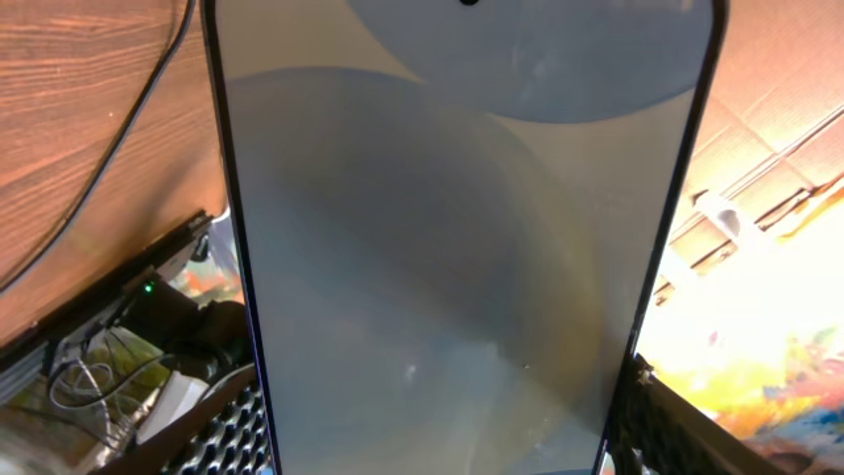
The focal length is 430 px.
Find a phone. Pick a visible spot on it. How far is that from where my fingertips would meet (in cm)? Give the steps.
Where the fingertips would meet: at (418, 390), depth ≈ 9.5 cm
Phone: at (458, 132), depth ≈ 6.5 cm
Forward = object depth - fingertip depth = 6.5 - 9.5 = -3.0 cm
Right of the fingertips ≈ 0.6 cm
Down from the fingertips ≈ -5.0 cm
Total distance = √(forward² + right² + down²) = √((-3.0)² + 0.6² + (-5.0)²) = 5.9 cm
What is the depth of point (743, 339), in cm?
102.0
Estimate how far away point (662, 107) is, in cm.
6.4
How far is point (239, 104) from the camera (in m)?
0.064
